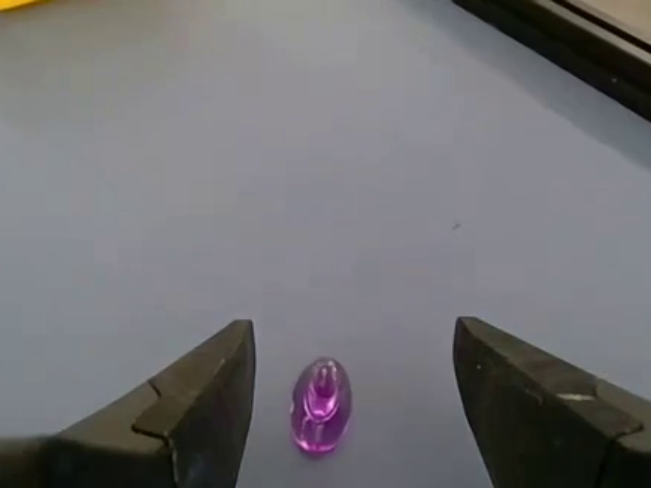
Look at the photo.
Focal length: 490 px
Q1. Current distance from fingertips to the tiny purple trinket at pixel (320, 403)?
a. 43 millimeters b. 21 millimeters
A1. b. 21 millimeters

